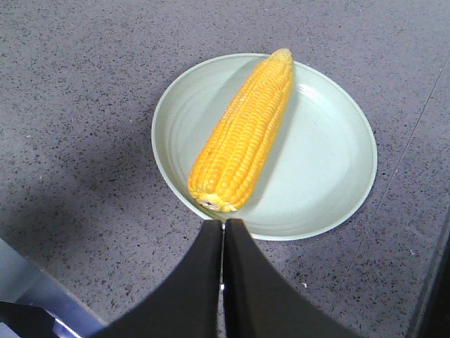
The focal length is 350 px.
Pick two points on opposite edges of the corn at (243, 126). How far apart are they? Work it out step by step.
True size ~ 4.8 cm
Opposite edges: (222, 116), (273, 141)
Apparent size = sqrt((273 - 222)**2 + (141 - 116)**2) = 57 px
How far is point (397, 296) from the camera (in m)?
0.269
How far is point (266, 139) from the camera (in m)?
0.284
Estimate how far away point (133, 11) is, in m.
0.409
